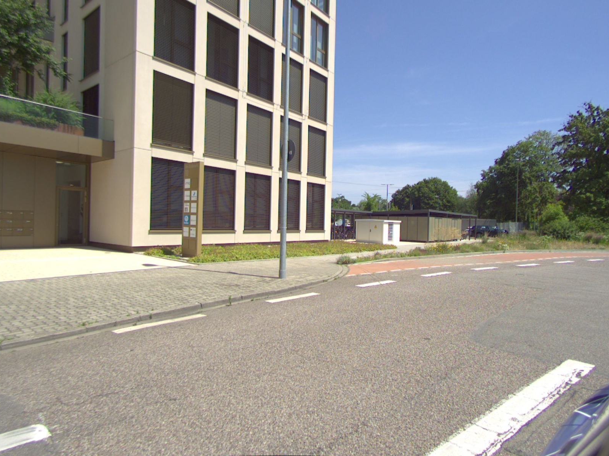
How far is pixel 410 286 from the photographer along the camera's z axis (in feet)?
31.1

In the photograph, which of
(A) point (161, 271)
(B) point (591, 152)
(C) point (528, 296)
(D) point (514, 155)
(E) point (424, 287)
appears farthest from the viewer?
(D) point (514, 155)

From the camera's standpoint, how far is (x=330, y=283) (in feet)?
32.0

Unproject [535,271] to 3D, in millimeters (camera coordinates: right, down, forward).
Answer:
(7412, 1347, 12659)

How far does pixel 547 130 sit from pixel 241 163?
65.4 metres

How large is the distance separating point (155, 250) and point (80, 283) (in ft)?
20.4

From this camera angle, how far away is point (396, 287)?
940cm

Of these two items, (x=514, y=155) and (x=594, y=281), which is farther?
(x=514, y=155)

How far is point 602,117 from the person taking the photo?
42588 mm

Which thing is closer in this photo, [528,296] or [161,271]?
[528,296]

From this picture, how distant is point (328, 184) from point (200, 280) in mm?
17659

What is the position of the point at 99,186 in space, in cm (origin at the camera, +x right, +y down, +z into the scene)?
(-931, -182, 1662)

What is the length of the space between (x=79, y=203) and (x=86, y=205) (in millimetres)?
996

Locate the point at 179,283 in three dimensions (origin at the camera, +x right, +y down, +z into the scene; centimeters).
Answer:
(-290, 123, 858)

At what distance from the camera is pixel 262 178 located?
21.2m

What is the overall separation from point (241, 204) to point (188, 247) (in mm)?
5711

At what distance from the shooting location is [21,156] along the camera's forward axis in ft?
49.4

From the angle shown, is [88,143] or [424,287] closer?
[424,287]

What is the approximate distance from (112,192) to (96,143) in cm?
203

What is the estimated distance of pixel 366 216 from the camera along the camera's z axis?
3718cm

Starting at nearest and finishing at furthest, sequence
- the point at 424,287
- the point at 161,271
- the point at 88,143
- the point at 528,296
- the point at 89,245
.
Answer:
the point at 528,296 < the point at 424,287 < the point at 161,271 < the point at 88,143 < the point at 89,245

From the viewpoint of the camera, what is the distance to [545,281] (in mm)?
10374

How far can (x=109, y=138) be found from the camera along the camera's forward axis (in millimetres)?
16012
